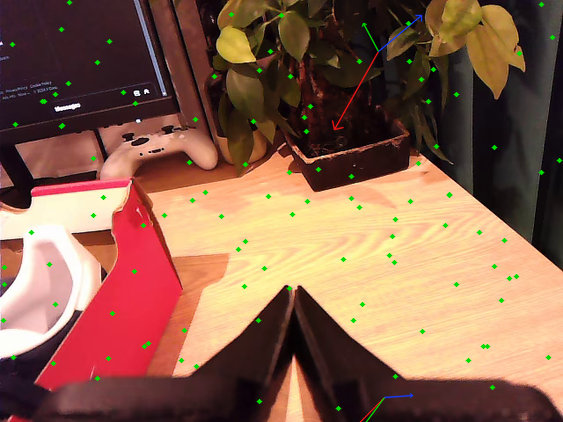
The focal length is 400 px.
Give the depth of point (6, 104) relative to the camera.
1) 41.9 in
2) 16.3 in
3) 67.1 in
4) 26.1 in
2
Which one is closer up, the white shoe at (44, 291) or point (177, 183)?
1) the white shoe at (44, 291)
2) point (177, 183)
1
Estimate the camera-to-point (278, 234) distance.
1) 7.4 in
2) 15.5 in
2
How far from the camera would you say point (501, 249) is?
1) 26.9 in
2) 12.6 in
2
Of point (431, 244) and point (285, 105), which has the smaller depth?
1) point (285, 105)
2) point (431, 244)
2
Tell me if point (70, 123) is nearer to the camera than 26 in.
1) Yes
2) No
1
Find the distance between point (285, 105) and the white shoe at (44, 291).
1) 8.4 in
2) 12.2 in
2
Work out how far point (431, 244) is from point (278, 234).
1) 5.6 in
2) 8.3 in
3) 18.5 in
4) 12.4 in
1
